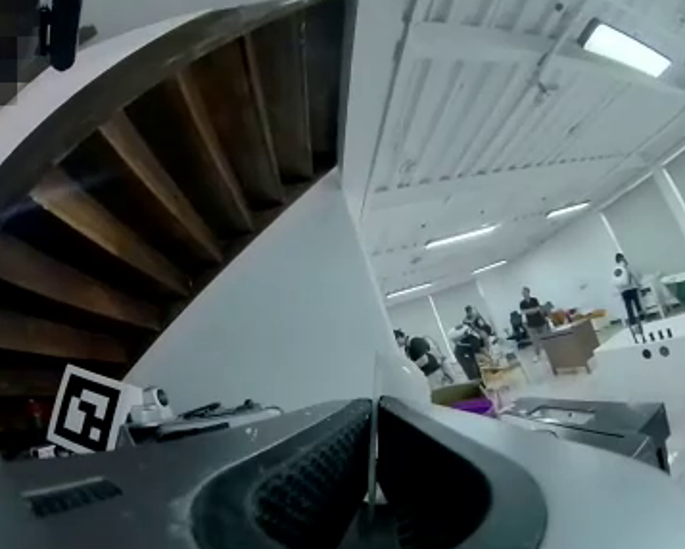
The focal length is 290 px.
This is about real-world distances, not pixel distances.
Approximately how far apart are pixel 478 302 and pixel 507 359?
1168mm

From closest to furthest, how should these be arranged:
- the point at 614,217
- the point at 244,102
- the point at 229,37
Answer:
the point at 229,37 → the point at 244,102 → the point at 614,217

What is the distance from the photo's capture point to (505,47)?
1.20 metres

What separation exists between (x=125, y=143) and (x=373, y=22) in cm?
105.5

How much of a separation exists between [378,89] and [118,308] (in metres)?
1.72

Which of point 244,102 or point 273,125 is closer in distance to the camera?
point 244,102

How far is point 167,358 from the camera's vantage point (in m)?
1.63

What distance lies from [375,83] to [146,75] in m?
1.05

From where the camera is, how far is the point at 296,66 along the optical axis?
1.11m

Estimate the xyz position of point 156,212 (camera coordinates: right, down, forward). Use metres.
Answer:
(-0.791, -0.252, 1.114)

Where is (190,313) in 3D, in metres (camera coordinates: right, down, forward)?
(-0.941, 0.249, 1.714)

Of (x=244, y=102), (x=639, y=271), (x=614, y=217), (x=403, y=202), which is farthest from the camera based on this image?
(x=614, y=217)

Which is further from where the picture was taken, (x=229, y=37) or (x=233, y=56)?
(x=233, y=56)

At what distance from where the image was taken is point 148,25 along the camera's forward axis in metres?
0.73

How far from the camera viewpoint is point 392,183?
2.70m

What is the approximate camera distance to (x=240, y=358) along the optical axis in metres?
1.67

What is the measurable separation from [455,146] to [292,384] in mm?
2311

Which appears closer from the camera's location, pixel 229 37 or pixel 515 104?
pixel 229 37

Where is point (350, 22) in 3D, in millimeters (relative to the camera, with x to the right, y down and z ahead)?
(7, -1073, 984)

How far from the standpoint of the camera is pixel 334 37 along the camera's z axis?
112.3 cm

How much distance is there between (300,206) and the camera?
78.61 inches

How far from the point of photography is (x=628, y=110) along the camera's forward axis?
2001 mm

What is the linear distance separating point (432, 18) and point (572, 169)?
3356 mm
